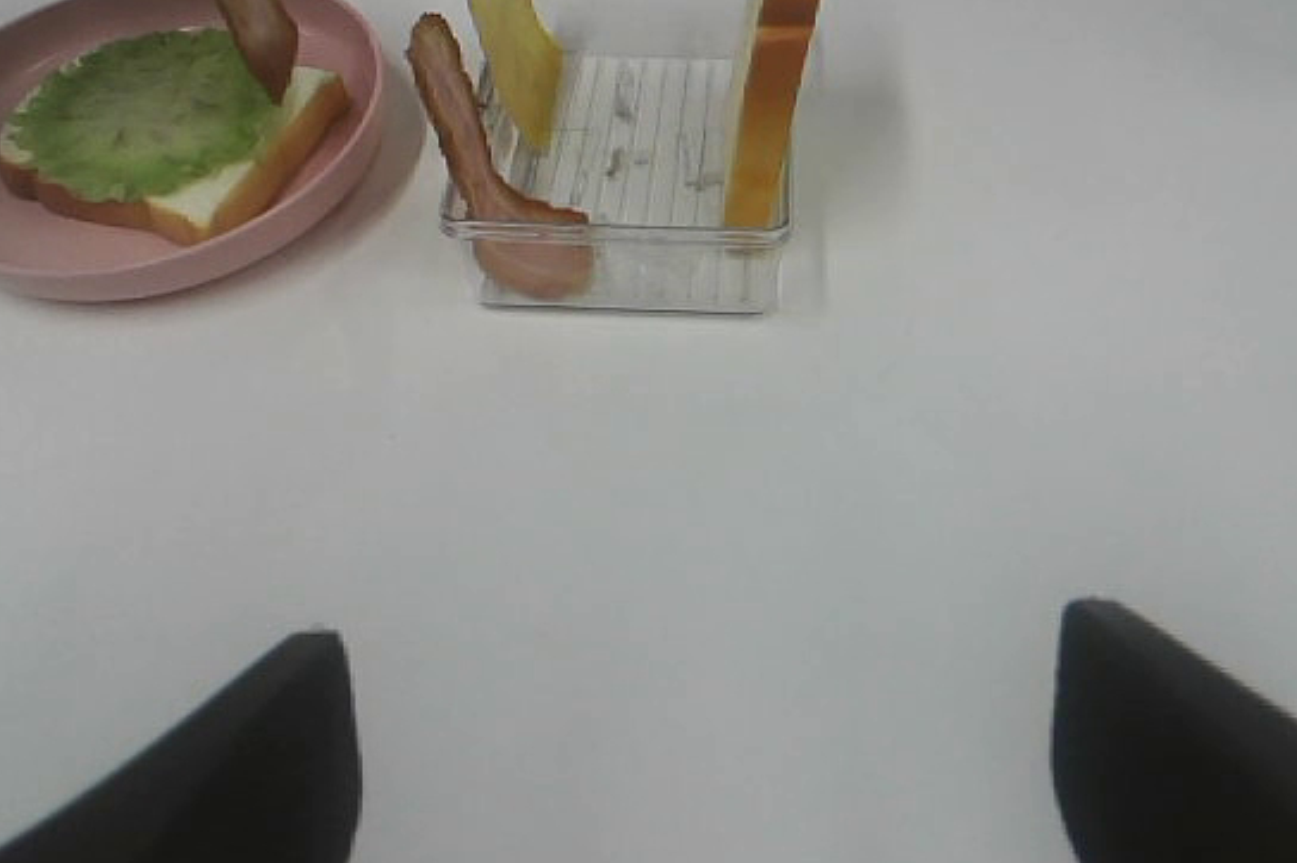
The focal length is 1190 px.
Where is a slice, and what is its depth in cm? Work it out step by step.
Pixel: (153, 134)
Opposite edges: (30, 95), (300, 162)
Size in pixels = √((300 - 30)² + (162 - 95)²) = 278 px
Physical size ≈ 12.4 cm
Depth = focal length × physical size / size in pixels = 1190 × 12.4 / 278 = 53.1 cm
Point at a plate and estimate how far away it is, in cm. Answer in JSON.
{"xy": [1, 234], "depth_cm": 50.5}
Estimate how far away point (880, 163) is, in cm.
53.4
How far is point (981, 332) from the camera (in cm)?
46.7
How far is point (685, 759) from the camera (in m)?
0.360
